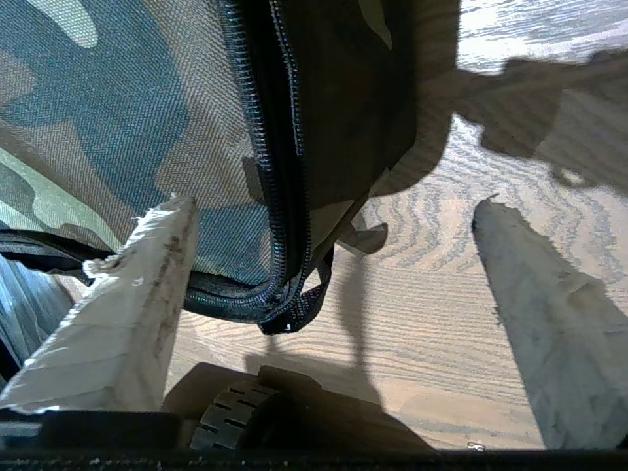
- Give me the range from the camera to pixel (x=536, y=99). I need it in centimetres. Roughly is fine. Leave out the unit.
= 25
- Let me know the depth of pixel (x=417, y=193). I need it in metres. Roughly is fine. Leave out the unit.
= 0.31
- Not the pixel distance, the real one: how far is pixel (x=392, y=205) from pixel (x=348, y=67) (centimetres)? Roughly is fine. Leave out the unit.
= 17
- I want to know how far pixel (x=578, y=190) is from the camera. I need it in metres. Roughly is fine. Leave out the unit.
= 0.26
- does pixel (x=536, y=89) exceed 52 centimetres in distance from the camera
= no
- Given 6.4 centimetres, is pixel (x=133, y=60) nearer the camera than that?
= no
